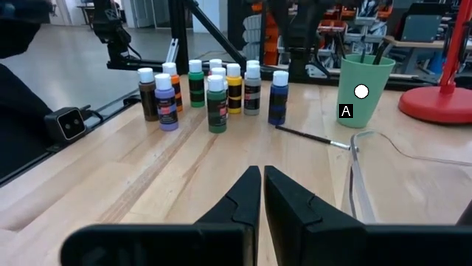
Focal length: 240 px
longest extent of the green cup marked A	138 mm
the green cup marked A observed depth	423 mm
